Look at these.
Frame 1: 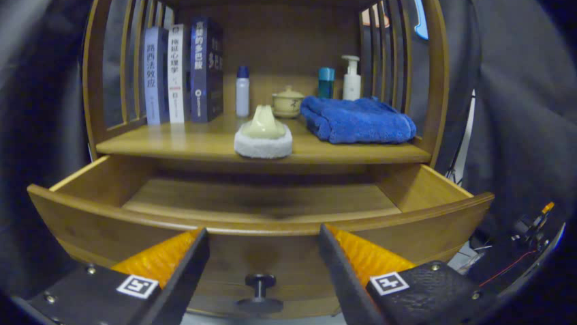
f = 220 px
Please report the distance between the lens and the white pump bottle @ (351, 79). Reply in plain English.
I'd say 0.494 metres.

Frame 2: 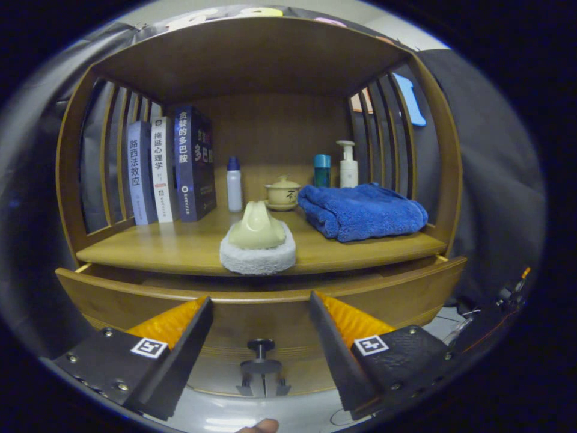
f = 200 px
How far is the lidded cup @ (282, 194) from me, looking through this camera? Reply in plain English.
Roughly 0.405 metres from the viewpoint.

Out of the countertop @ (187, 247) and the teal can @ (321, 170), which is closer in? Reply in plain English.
The countertop.

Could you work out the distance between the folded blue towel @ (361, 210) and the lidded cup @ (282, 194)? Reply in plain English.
Roughly 0.204 metres in a straight line.

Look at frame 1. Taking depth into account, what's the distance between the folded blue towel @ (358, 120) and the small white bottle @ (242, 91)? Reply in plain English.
I'd say 0.287 metres.

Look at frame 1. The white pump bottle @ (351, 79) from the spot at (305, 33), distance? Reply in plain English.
0.197 metres or so.

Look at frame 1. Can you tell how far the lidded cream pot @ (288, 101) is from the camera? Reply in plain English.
Estimated at 0.481 metres.

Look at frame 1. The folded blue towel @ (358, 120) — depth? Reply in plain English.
Estimated at 0.318 metres.

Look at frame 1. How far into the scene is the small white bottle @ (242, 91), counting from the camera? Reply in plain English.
Roughly 0.480 metres.

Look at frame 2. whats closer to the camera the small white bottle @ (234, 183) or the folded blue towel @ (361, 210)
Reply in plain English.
The closer one is the folded blue towel.

